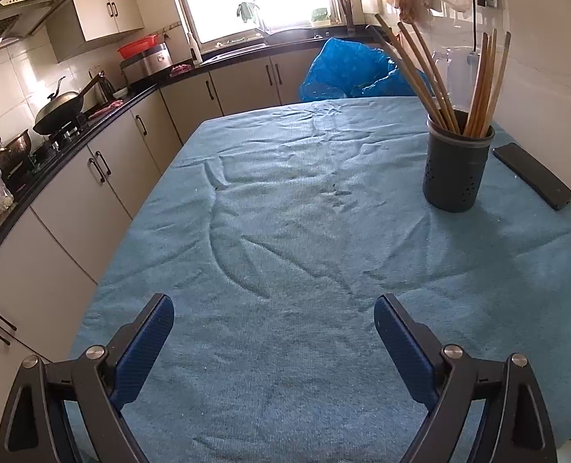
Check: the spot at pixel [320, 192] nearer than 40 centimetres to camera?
Yes.

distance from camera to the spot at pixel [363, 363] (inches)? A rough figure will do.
7 inches.

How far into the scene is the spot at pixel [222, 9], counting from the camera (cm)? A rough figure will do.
147 centimetres.

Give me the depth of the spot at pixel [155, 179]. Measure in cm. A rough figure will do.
135 centimetres.

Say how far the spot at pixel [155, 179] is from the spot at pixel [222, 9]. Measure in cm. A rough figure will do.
147 centimetres.

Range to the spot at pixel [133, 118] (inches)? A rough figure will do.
45 inches.

